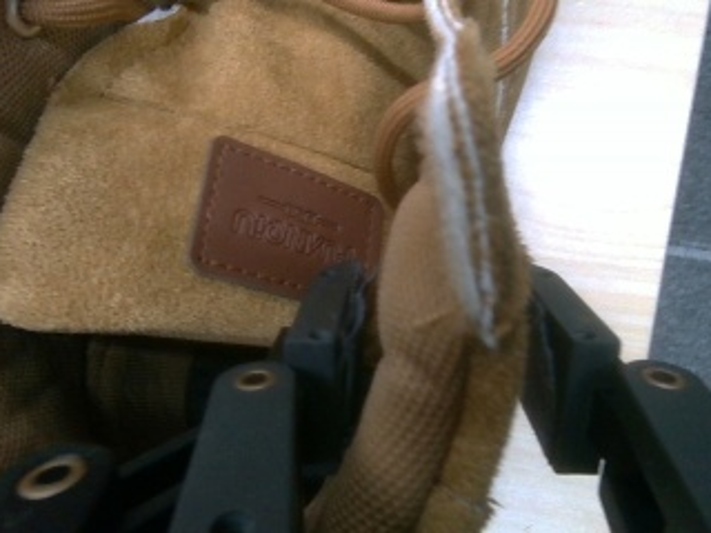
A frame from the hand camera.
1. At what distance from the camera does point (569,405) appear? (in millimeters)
I'd say 75 millimeters.
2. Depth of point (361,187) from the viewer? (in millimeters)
133 millimeters, roughly.
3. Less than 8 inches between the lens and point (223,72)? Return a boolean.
true
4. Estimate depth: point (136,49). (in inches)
It's roughly 4.8 inches from the lens.
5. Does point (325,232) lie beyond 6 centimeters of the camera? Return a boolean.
true
